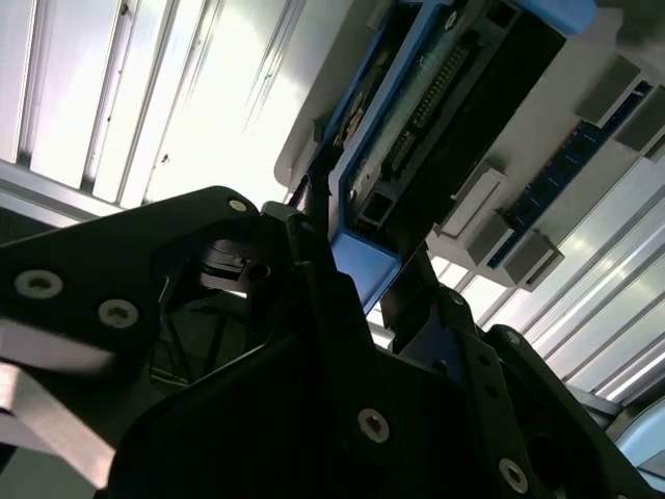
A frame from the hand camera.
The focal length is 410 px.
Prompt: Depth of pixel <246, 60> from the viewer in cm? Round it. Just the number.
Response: 23

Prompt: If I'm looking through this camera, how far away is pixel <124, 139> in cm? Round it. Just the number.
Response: 26

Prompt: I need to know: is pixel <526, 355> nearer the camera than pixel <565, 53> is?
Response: yes

